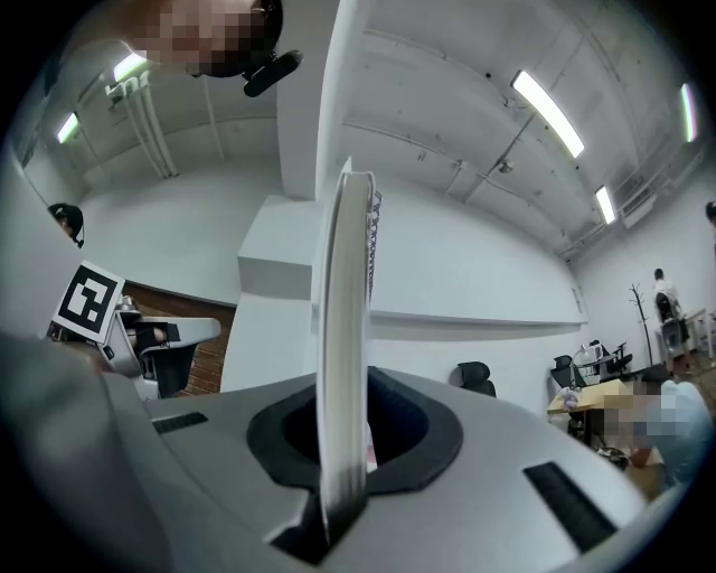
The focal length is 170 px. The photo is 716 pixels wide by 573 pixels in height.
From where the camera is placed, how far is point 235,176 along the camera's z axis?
51.87 inches

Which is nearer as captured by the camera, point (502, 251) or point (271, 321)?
point (271, 321)

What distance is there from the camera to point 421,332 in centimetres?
118.5

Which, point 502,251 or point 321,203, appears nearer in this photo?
point 321,203

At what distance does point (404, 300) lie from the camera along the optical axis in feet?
3.538

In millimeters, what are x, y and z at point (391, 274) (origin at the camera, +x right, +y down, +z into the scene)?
(214, -71, 1139)

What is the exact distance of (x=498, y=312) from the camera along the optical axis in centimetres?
124.0

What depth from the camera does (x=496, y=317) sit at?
121.3 centimetres

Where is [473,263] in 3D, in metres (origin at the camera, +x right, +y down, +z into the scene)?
(1.084, -0.206, 1.420)

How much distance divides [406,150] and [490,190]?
126.5cm

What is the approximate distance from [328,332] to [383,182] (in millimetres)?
1940

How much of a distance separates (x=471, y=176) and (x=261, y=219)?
7.332ft

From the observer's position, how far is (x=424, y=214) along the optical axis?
5.085ft

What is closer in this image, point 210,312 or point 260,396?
point 260,396

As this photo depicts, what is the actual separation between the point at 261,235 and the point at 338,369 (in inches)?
39.53

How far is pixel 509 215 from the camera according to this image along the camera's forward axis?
1999 millimetres

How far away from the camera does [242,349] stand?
72.1 centimetres

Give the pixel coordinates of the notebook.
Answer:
[345,326]
